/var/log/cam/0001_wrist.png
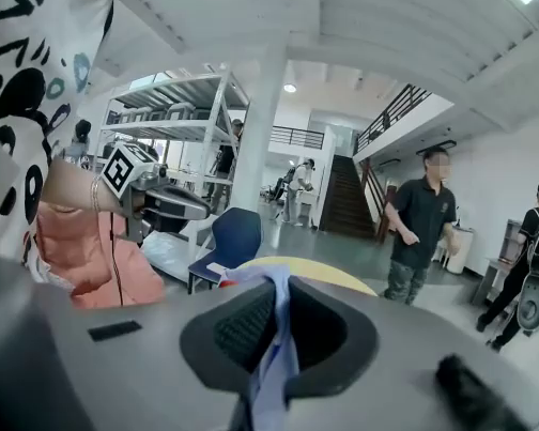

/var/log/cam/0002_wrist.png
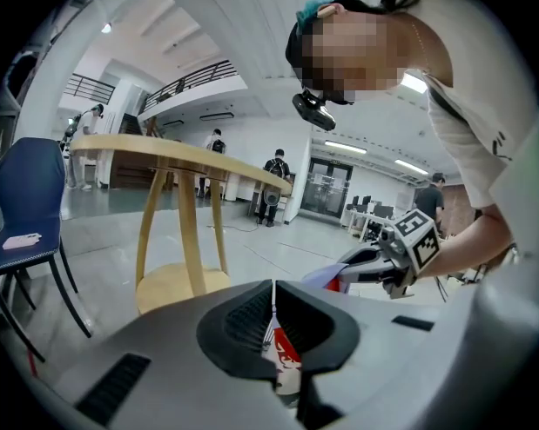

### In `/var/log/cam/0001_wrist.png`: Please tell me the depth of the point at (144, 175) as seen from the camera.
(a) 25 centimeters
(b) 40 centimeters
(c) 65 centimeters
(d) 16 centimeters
a

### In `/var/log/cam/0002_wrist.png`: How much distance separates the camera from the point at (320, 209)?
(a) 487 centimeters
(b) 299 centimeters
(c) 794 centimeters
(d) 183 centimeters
a

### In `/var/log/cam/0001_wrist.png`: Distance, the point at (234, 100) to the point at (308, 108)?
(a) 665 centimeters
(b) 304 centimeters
a

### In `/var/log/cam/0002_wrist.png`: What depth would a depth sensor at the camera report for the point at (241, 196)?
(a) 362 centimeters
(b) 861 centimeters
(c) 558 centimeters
a

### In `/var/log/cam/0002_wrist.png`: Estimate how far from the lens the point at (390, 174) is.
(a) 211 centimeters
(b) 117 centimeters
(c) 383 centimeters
c

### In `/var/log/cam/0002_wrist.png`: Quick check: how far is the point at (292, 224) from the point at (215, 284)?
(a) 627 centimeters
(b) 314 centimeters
b

